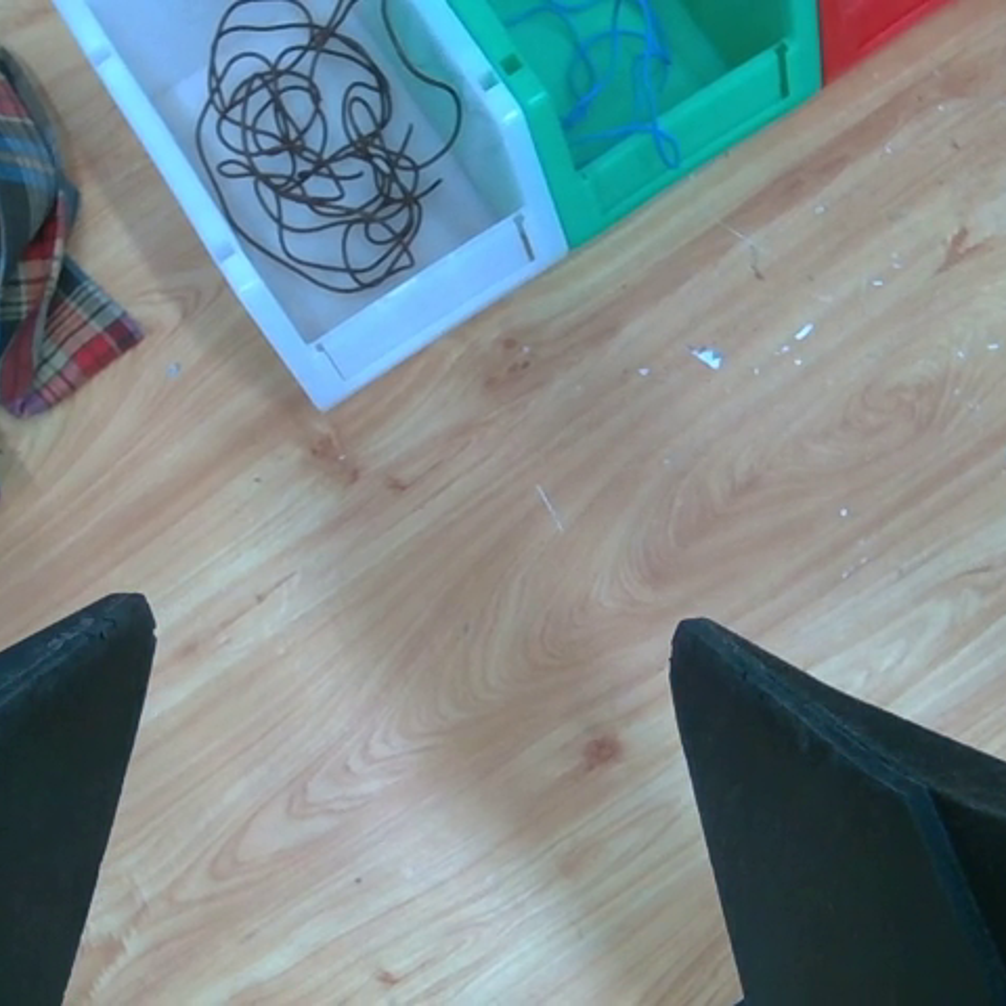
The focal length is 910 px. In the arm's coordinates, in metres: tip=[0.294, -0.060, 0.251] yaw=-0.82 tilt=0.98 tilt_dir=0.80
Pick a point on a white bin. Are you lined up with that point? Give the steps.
White bin: at (342, 336)
Going straight down, the gripper lands at: (457, 616)
Gap right in the picture ≈ -0.044 m
Gap up in the picture ≈ 0.107 m
Picture right, in the arm's axes = (cos(yaw), sin(yaw)) = (cos(-0.82), sin(-0.82)) = (0.682, -0.731)
Picture up, in the arm's axes = (-sin(yaw), cos(yaw)) = (0.731, 0.682)
Move = gap right * picture right + gap up * picture up = -0.044 * (0.682, -0.731) + 0.107 * (0.731, 0.682) = (0.048, 0.105) m
Target = tip + move = (0.294, -0.060) + (0.048, 0.105) = (0.342, 0.045) m
Length of the move = sqrt(0.048^2 + 0.105^2) = 0.115 m
Lined up (within 0.02 m)? 0.115 >= 0.02, so no
